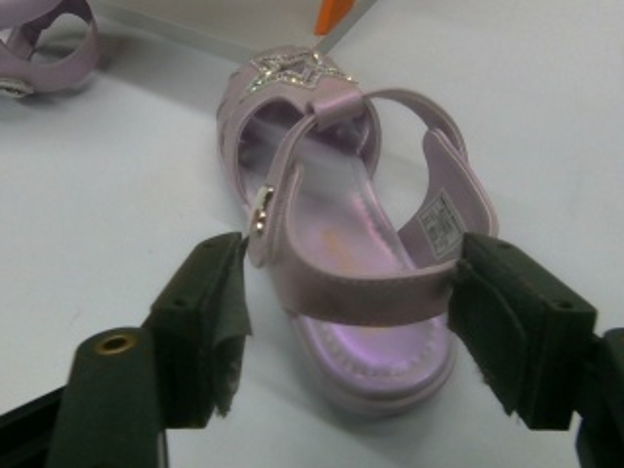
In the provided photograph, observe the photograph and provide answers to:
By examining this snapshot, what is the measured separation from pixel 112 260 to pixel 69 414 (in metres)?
0.147

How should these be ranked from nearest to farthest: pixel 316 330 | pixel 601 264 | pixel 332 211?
pixel 316 330
pixel 332 211
pixel 601 264

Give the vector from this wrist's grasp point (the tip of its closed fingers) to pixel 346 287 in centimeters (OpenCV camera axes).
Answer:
(-0.1, 0.3, -1.8)

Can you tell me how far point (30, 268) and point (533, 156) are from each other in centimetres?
24.5

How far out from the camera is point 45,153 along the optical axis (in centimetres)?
22.2

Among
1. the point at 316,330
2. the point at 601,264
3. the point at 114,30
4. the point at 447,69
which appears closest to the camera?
the point at 316,330

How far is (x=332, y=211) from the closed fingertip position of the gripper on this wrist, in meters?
0.051

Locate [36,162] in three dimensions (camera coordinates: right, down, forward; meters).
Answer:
(-0.144, -0.037, 0.219)

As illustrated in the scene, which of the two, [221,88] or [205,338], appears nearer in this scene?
[205,338]

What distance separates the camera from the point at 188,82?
0.831 feet

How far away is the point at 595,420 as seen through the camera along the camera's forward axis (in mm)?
65

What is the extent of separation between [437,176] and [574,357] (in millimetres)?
96

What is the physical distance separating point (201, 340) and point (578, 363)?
0.203 feet

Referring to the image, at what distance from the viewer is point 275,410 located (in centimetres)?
15.1

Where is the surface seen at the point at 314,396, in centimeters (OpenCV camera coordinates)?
(0.1, 5.9, 15.3)

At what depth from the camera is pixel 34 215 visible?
19.9cm

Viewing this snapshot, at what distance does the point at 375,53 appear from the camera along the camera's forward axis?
266 millimetres

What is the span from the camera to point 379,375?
139mm

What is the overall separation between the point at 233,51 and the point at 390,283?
0.218 m

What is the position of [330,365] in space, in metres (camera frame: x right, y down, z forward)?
(0.006, 0.043, 0.136)

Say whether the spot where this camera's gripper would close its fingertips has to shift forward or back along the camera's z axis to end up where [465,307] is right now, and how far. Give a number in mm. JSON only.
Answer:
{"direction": "back", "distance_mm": 19}

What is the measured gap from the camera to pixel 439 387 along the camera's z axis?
0.148 m

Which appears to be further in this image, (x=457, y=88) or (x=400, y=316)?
(x=457, y=88)

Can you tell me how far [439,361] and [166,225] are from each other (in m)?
0.131

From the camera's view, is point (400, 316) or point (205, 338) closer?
point (205, 338)

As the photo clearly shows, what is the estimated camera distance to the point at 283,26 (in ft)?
0.878

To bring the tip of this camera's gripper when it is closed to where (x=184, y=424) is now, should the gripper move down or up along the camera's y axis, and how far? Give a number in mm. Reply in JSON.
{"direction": "down", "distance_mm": 23}
